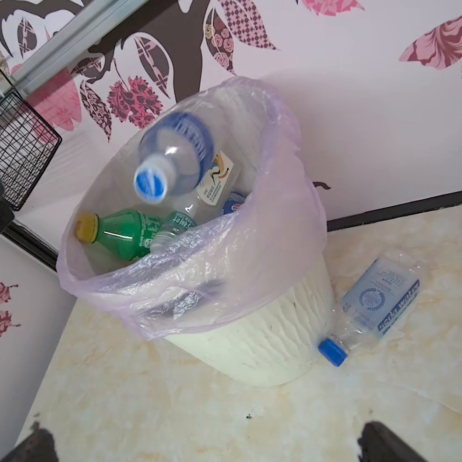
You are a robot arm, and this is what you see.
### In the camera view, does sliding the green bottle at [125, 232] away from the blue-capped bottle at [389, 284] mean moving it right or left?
left

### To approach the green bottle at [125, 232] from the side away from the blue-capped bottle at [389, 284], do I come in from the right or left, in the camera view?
left

